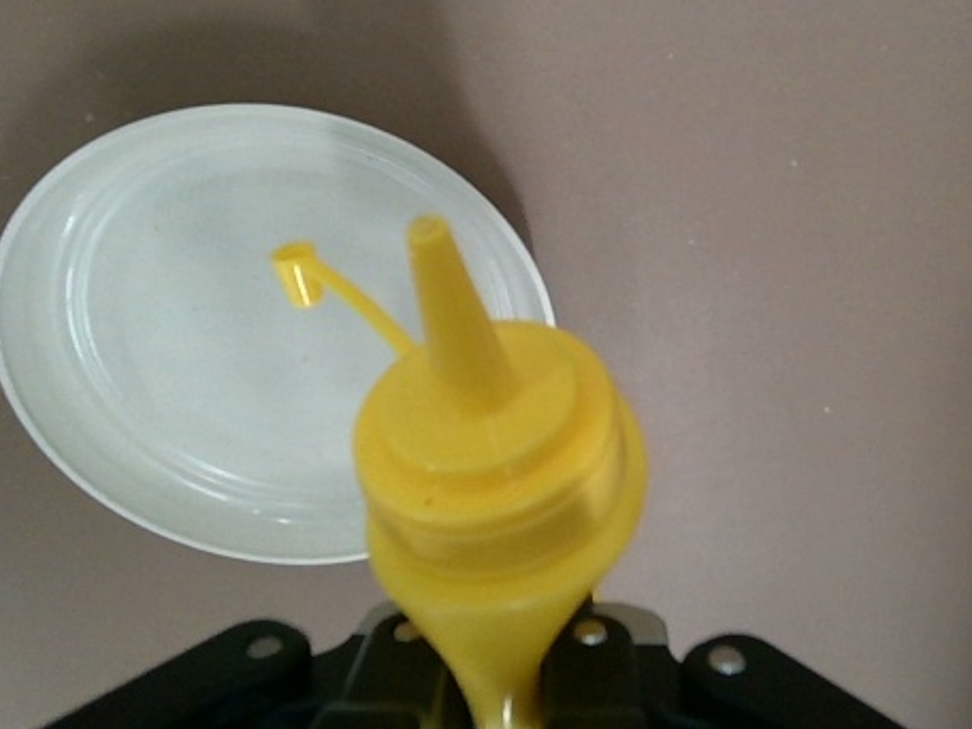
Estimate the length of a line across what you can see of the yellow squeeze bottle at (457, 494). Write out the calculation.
Real size ~ 4.0 cm
Opposite edges: (356, 463), (622, 546)
Apparent size = sqrt((622 - 356)**2 + (546 - 463)**2) = 279 px
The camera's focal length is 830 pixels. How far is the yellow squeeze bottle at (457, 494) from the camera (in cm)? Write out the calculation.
Depth = focal length * real size / apparent size = 830 * 4.0 / 279 = 11.9 cm
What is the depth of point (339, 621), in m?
0.406
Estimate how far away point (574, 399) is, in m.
0.119
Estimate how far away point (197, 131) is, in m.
0.261
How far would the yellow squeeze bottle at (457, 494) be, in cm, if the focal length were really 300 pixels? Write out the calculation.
Depth = focal length * real size / apparent size = 300 * 4.0 / 279 = 4.3 cm
